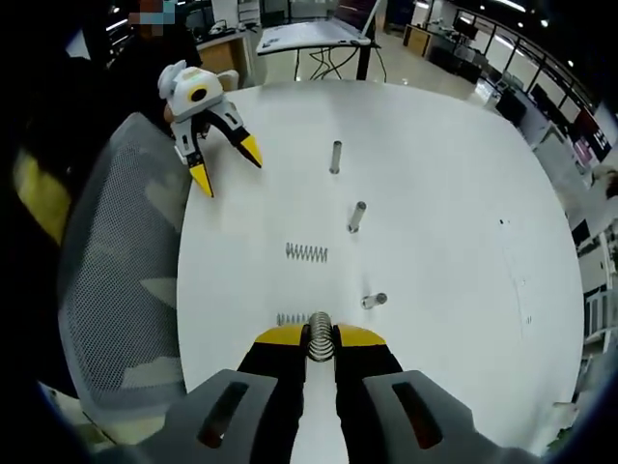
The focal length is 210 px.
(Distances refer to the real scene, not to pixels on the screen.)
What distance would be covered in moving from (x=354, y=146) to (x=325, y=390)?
37.9cm

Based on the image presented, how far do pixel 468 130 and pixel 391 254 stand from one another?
49.0 centimetres

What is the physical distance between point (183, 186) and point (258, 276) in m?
0.23

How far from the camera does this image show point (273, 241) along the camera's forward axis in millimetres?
267

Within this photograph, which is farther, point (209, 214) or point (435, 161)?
point (435, 161)

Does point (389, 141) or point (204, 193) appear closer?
point (204, 193)

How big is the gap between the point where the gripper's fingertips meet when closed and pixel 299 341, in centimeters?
4.0

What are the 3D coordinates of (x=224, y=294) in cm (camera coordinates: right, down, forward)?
(-11.8, 7.4, 23.8)

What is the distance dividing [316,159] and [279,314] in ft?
0.81

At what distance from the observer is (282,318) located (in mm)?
229

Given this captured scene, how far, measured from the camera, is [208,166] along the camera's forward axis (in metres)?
0.32

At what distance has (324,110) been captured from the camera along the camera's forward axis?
38.5cm

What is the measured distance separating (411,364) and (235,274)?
0.26 m

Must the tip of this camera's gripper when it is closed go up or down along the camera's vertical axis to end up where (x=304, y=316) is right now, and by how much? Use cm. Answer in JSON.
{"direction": "down", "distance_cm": 3.3}

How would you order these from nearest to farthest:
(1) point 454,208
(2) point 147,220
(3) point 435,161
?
(2) point 147,220 < (1) point 454,208 < (3) point 435,161

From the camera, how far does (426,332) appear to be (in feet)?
0.72

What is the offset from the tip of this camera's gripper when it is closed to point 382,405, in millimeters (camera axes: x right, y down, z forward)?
(15, -13, -83)

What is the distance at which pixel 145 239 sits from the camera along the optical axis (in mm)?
229

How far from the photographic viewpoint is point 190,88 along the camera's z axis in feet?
0.54

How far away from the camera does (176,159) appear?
0.948 ft

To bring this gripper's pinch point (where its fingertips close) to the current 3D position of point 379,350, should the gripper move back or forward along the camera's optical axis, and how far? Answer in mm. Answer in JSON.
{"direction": "back", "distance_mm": 48}

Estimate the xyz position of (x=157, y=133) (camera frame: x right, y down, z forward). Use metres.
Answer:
(-0.276, -0.179, 0.242)

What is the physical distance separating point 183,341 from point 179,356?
4.3 cm

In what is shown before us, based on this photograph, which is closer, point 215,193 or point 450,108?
point 215,193

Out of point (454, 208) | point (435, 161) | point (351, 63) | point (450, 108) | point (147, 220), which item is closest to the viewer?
point (147, 220)

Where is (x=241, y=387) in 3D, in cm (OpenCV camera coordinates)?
(-2.5, 5.1, 5.2)

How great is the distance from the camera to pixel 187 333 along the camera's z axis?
0.21m
